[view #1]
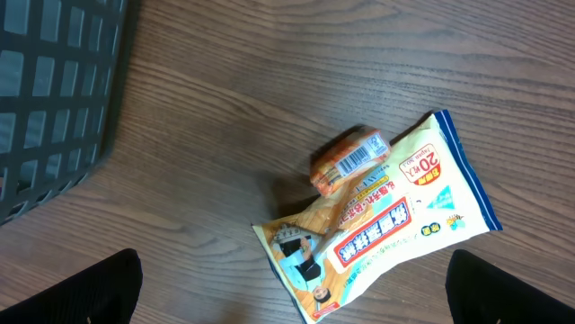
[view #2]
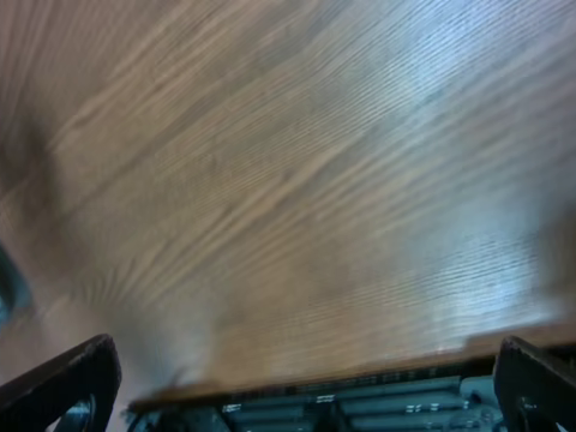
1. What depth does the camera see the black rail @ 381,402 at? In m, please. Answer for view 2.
~0.361 metres
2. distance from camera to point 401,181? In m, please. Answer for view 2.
~0.279 metres
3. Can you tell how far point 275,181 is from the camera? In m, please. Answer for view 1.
~0.316 metres
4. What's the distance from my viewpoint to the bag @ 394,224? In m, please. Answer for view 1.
~0.287 metres
